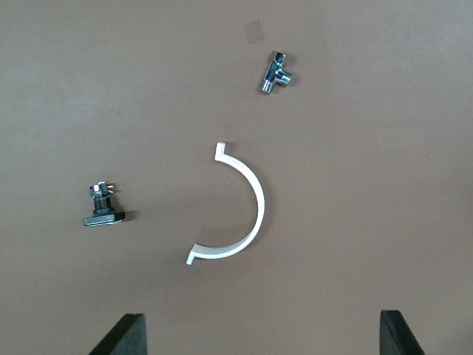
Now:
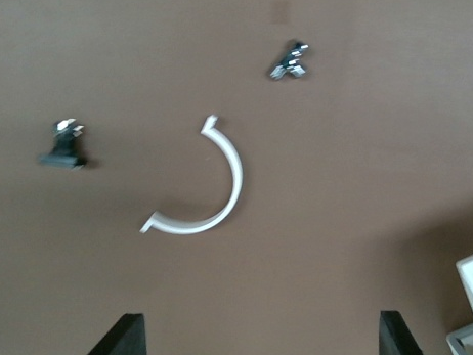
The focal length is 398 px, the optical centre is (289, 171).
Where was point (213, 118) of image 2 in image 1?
[221, 144]
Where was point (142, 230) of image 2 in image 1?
[188, 263]
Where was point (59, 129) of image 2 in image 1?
[95, 191]
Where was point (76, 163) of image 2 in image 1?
[116, 217]
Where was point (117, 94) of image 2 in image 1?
[134, 147]
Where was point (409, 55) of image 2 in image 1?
[384, 32]
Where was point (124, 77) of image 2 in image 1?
[136, 130]
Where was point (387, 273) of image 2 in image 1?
[430, 246]
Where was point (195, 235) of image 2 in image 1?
[236, 255]
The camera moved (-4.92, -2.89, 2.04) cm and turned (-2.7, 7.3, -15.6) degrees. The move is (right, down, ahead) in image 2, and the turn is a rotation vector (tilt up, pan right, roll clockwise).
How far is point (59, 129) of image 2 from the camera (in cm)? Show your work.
Same point in image 1: (95, 191)
Lens distortion: small
Corrected for the turn = (95, 191) rotated by (2.7, -7.3, 15.6) degrees = (32, 109)
Shift in x = 32 - 59 = -27 px
Pixels from centre = 32 - 289 = -257 px
Depth = (focal length * move right - pixels from centre * move ahead) / shift = (398 * (-4.92) - (-257) * 2.04) / (-27) = (-1958.16 - (-524.28)) / (-27) = -1433.88 / (-27) = 53.1 cm
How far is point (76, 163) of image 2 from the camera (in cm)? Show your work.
Same point in image 1: (116, 217)
Lens distortion: small
Corrected for the turn = (116, 217) rotated by (2.7, -7.3, 15.6) degrees = (49, 142)
Shift in x = 49 - 76 = -27 px
Pixels from centre = 49 - 289 = -240 px
Depth = (focal length * move right - pixels from centre * move ahead) / shift = (398 * (-4.92) - (-240) * 2.04) / (-27) = (-1958.16 - (-489.6)) / (-27) = -1468.56 / (-27) = 54.4 cm
